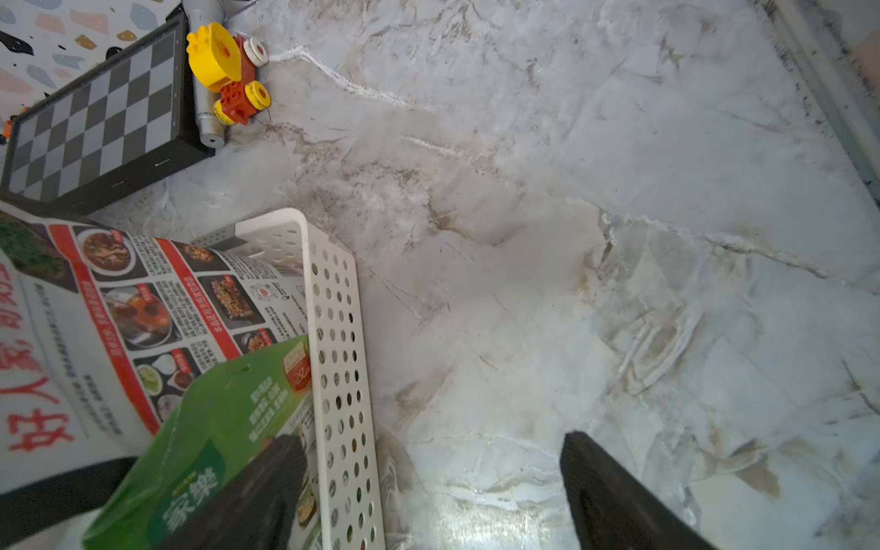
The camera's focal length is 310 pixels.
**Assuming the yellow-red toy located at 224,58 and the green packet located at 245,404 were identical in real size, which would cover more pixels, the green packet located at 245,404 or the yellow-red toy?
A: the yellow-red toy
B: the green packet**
B

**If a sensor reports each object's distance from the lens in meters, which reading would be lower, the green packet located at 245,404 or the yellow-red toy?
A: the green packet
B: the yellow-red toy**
A

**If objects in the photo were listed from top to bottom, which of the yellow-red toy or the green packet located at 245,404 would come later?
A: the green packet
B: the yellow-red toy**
A

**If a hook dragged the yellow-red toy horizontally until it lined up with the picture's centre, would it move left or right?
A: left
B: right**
B

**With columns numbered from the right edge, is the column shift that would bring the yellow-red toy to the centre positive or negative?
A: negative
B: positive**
A

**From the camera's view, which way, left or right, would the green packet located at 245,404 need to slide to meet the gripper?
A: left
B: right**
B

